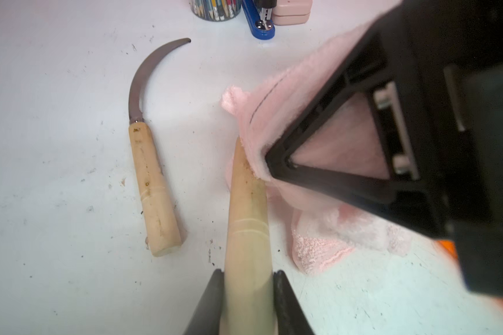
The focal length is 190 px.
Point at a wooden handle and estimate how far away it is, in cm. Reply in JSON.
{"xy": [163, 233], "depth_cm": 15.3}
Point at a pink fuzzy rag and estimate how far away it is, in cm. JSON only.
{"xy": [331, 227], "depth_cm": 10.8}
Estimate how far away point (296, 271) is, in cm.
16.9
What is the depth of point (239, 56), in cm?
28.4
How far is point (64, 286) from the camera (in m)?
0.155
